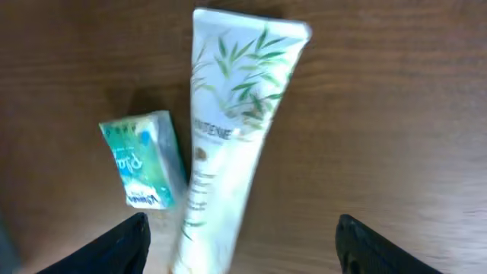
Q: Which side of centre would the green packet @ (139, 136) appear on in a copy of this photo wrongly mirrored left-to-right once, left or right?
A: right
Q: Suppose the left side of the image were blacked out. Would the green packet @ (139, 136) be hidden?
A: yes
